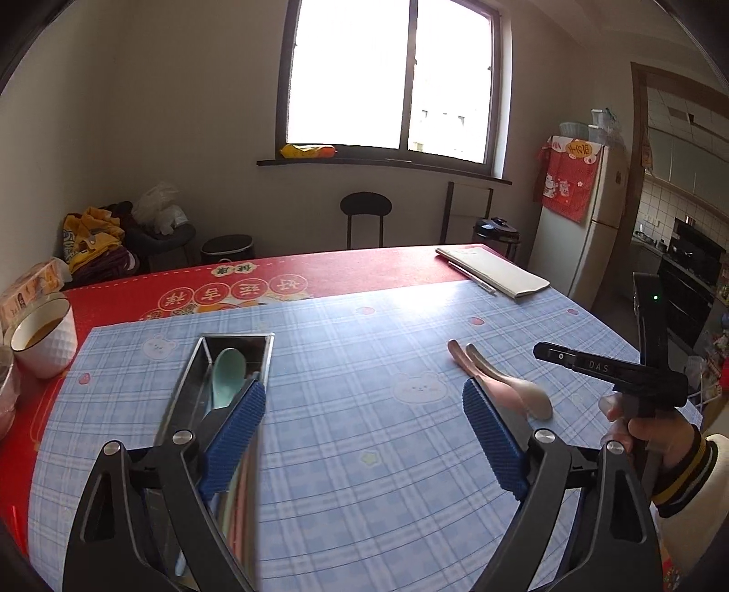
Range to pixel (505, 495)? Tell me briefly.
From where the picture was taken, pixel (505, 495) is about 18.4 cm away.

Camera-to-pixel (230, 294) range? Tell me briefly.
Pixel (230, 294) sits 45.7 cm from the camera.

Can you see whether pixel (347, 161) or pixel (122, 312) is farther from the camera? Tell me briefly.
Measured from the camera, the farther of pixel (347, 161) and pixel (122, 312) is pixel (347, 161).

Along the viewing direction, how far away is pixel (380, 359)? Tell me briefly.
The range from the camera to pixel (380, 359) is 34.6 cm.

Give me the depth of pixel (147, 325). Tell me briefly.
The camera sees pixel (147, 325) at a depth of 35.6 cm.

